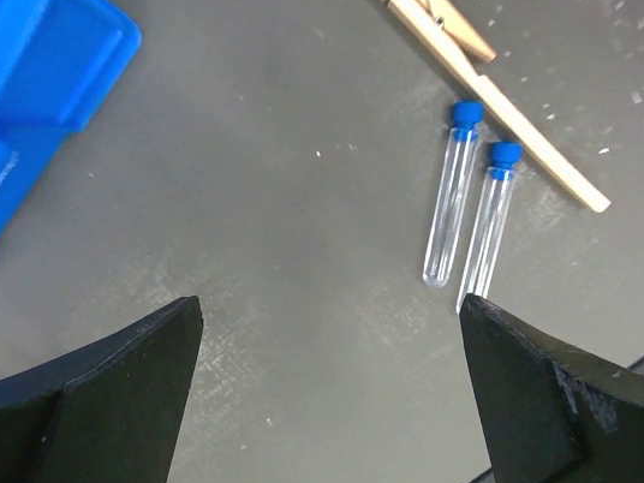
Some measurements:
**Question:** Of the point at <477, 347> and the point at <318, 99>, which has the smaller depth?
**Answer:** the point at <477, 347>

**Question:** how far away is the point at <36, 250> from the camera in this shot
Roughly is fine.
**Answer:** about 23 centimeters

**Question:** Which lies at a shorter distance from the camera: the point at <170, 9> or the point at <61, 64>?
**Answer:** the point at <61, 64>

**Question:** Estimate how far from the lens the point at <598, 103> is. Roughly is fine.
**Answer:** about 22 centimeters

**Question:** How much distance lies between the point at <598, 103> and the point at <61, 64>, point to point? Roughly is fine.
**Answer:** about 23 centimeters

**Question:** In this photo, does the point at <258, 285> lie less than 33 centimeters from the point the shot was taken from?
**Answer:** yes

